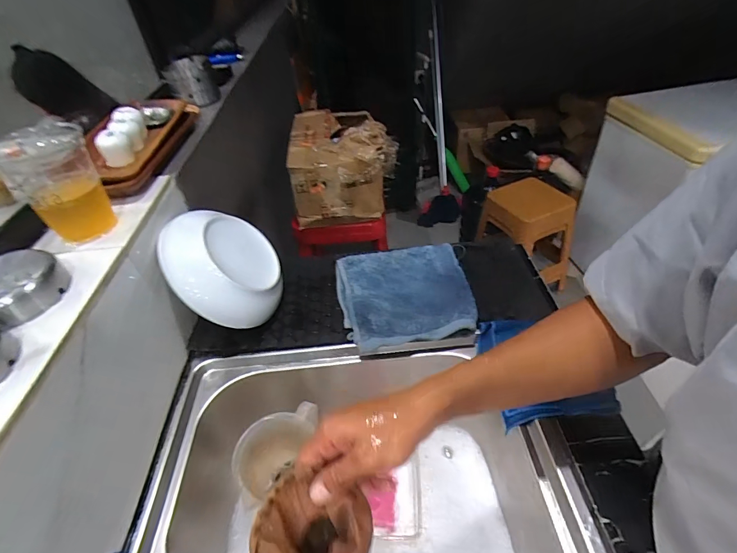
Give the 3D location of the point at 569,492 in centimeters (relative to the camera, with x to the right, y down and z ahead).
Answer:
(21.9, 23.5, 43.2)

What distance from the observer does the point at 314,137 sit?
1.273 metres

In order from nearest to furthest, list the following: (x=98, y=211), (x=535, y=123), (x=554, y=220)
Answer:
1. (x=98, y=211)
2. (x=554, y=220)
3. (x=535, y=123)

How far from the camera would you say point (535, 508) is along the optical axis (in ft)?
1.593

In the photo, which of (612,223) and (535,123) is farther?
(535,123)

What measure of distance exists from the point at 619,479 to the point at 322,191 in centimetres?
93.1

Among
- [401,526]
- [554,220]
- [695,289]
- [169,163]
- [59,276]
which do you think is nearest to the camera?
[695,289]

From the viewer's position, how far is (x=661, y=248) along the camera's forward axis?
317 millimetres

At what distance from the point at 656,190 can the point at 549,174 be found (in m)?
0.481

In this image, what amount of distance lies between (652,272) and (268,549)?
39.1 cm

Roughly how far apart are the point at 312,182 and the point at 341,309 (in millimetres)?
577

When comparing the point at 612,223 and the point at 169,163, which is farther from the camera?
the point at 612,223

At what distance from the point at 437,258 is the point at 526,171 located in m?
1.744

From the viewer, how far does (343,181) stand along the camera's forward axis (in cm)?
106.8

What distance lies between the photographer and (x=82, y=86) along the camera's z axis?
169.3 centimetres

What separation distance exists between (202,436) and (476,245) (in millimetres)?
560

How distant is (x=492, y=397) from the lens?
14.67 inches

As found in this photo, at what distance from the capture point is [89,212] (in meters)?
0.485

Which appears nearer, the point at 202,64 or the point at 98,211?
the point at 98,211

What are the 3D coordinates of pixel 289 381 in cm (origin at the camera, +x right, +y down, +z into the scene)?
(-12.0, 16.0, 60.3)

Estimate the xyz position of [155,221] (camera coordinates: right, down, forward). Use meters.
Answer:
(-0.325, -0.085, 0.607)

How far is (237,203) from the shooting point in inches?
66.00

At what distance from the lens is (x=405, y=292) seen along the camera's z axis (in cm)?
65.3
